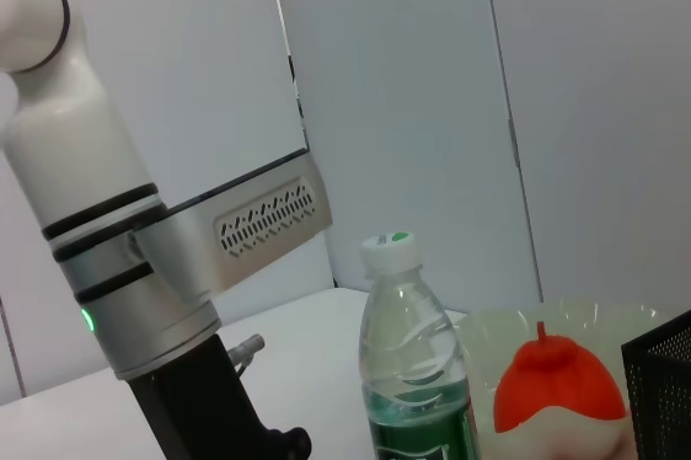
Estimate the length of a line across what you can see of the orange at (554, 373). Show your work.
Actual size ≈ 7.0 cm
Edges: (501, 379), (606, 368)
Apparent size = √((606 - 501)² + (379 - 368)²) = 106 px
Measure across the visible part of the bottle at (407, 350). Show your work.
Actual size ≈ 5.6 cm
Edges: (359, 358), (459, 342)
Apparent size = √((459 - 359)² + (358 - 342)²) = 101 px
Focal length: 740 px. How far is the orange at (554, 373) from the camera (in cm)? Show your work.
Depth = focal length · actual size / apparent size = 740 · 7.0 / 106 = 48.9 cm
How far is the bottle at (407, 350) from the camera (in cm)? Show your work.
Depth = focal length · actual size / apparent size = 740 · 5.6 / 101 = 41.0 cm
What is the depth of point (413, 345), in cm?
40.2
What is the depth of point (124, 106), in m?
0.889
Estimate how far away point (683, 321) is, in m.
0.406
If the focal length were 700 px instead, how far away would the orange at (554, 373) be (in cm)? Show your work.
Depth = focal length · actual size / apparent size = 700 · 7.0 / 106 = 46.2 cm
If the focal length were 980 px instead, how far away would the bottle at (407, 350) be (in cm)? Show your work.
Depth = focal length · actual size / apparent size = 980 · 5.6 / 101 = 54.3 cm
